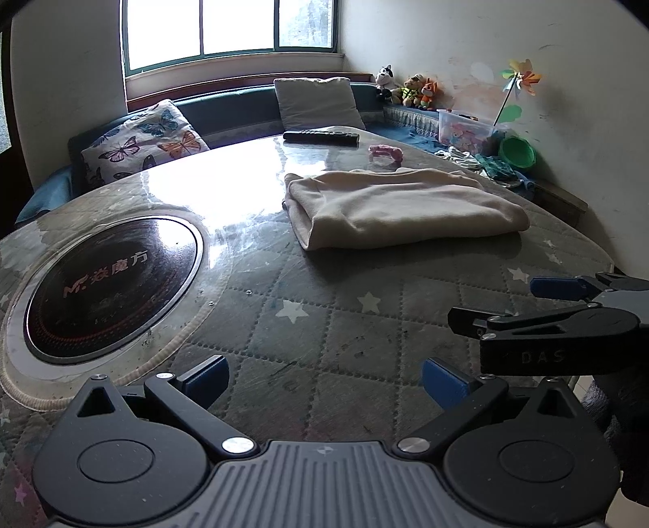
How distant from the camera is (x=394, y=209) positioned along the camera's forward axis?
0.973 ft

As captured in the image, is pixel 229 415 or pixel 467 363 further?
pixel 467 363

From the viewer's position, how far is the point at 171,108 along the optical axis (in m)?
1.28

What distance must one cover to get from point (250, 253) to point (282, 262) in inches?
1.32

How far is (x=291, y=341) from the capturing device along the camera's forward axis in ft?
0.66

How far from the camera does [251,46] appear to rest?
2006mm

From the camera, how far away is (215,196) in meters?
0.38

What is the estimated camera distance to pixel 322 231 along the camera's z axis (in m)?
0.25

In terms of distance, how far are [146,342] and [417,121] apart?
87.03 inches

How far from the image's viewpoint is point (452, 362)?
0.19m

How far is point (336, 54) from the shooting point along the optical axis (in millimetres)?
2336

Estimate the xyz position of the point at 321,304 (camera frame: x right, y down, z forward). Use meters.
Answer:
(-0.004, 0.014, 0.228)

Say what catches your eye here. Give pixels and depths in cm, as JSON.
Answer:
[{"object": "remote control", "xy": [321, 137], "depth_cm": 57.9}, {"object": "cream garment", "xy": [402, 207], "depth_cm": 30.3}, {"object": "round black cooktop", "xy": [114, 284], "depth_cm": 24.3}, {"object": "quilted star-patterned table cover", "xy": [325, 325], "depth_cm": 21.2}, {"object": "plastic box", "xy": [471, 128], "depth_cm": 148.2}]

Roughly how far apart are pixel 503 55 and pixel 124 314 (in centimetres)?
219.2

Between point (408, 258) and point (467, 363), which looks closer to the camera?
point (467, 363)

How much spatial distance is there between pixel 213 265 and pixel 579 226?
178.0 cm

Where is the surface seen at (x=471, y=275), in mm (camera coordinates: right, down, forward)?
(135, -9, 257)

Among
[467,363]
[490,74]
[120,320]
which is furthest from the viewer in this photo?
[490,74]
